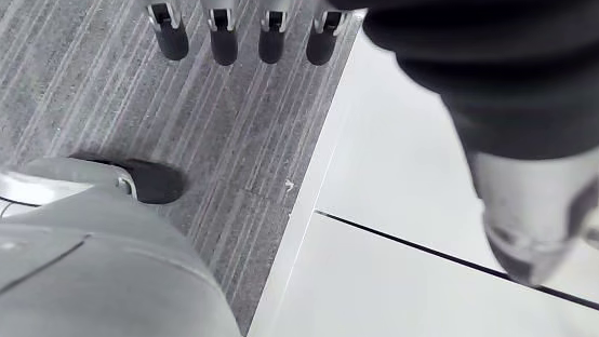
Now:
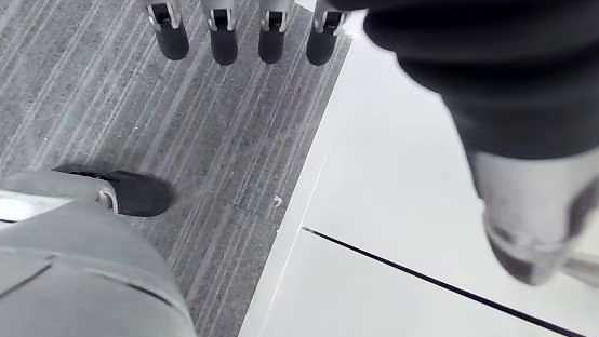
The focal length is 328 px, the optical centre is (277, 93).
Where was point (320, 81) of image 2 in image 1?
[329, 66]
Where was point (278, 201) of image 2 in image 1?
[290, 186]
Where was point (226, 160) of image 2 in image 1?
[237, 146]
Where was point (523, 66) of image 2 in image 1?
on the gripper
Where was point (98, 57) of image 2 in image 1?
[107, 46]
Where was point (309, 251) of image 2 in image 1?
[323, 233]
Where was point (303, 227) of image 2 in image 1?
[316, 210]
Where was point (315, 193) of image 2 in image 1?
[327, 177]
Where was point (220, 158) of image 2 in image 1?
[231, 144]
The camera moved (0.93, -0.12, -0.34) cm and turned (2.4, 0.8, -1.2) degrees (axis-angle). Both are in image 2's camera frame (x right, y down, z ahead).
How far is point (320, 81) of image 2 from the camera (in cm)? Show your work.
Same point in image 1: (329, 66)
Lens distortion: small
Without the rotation = (329, 66) rotated by (-2.4, -0.8, 1.2) degrees = (325, 81)
Shift in x = 325 − 320 = 5 px, too small to triangulate
Depth by eye ≈ 69.5 cm
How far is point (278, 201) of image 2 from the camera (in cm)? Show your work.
Same point in image 1: (290, 186)
Lens distortion: small
Without the rotation = (290, 186) rotated by (-2.4, -0.8, 1.2) degrees = (283, 201)
Shift in x = 283 − 278 = 5 px, too small to triangulate
Depth by eye ≈ 62.1 cm
